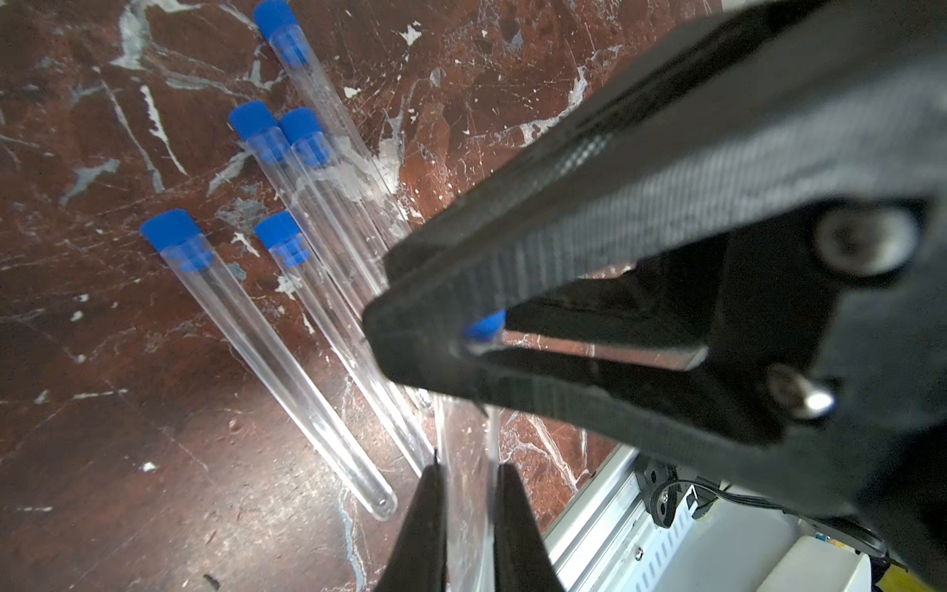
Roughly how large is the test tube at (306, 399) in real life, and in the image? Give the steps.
True span ≈ 16.4 cm
Endpoints: (158, 215), (395, 510)
Span in pixels = √((395 - 158)² + (510 - 215)²) = 378 px
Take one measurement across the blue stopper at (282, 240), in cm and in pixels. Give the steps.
True span ≈ 1.4 cm
Endpoints: (269, 250), (299, 230)
Span in pixels = √((299 - 269)² + (250 - 230)²) = 36 px
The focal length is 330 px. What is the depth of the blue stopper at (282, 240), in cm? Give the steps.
Depth = focal length · true span / span in pixels = 330 · 1.4 / 36 = 12.8 cm
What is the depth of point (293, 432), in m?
0.154
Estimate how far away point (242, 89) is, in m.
0.144
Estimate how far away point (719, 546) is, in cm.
37.8
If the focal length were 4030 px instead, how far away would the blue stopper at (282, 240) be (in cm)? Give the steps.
Depth = focal length · true span / span in pixels = 4030 · 1.4 / 36 = 156.7 cm
